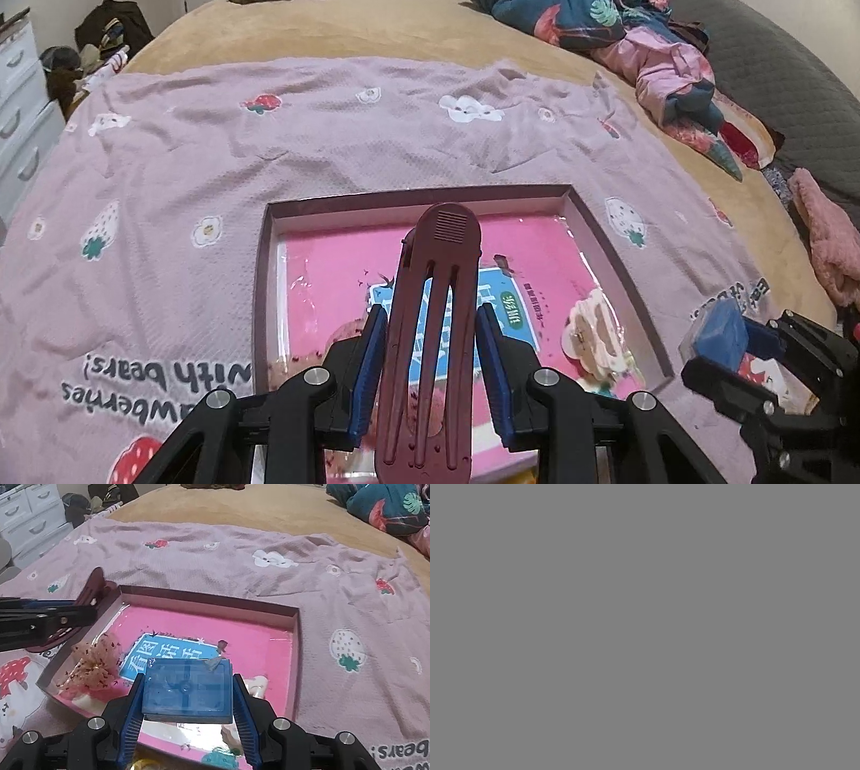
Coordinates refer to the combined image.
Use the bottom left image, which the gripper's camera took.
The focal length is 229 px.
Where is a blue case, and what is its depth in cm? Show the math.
Position in the image: (187, 690)
Edges: (142, 691), (232, 691)
Size in pixels = 232 - 142 = 90 px
Actual size: about 4.2 cm
Depth = focal length * actual size / size in pixels = 229 * 4.2 / 90 = 10.7 cm
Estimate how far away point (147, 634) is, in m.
0.345
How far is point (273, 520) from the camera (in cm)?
68.2
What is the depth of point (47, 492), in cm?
115.9
